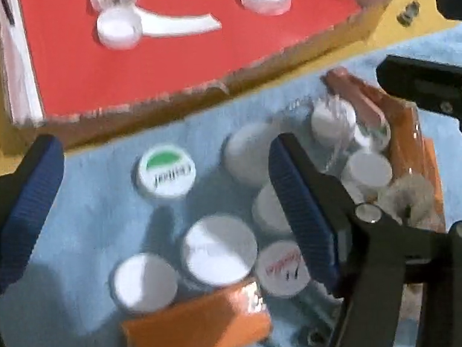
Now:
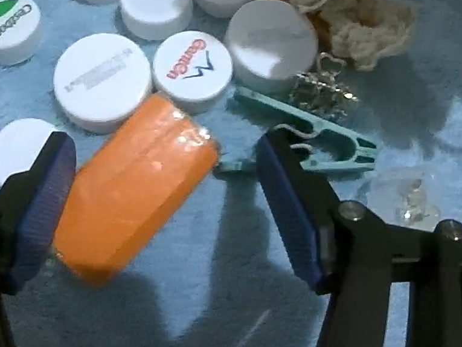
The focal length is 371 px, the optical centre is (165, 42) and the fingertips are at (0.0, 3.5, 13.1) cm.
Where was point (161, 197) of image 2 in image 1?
[215, 336]
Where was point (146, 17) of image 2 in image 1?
[271, 220]
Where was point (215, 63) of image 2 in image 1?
[299, 275]
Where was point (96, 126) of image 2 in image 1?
[202, 284]
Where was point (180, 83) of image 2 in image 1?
[270, 279]
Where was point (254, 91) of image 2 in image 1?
[314, 302]
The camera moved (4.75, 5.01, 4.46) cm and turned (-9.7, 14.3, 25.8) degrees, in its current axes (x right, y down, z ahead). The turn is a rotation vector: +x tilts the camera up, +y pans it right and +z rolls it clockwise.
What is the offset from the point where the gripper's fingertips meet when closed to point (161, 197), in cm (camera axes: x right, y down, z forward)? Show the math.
Same point in image 1: (215, 336)
Lens distortion: too large to triangulate
Depth by eye: about 11.6 cm
Right of the camera: about -0.1 cm
Down from the camera: about 5.2 cm
Offset = (right, down, depth) - fingertips = (-0.1, 5.2, 11.6) - (0.0, 3.5, 13.1) = (-0.1, 1.7, -1.5) cm
Would closing now pinch that exact spot? maybe
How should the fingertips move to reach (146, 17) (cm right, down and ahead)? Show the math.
Same point in image 1: (271, 220)
Lens distortion: too large to triangulate
Depth by eye: about 15.4 cm
Right of the camera = (x - centre x) * depth / focal length = (146 - 165) * 15.4 / 371 = -0.8 cm
Down from the camera = (y - centre y) * depth / focal length = (17 - 42) * 15.4 / 371 = -1.0 cm
Offset = (right, down, depth) - fingertips = (-0.8, -1.0, 15.4) - (0.0, 3.5, 13.1) = (-0.8, -4.5, 2.3) cm
Would closing now pinch that exact spot? no
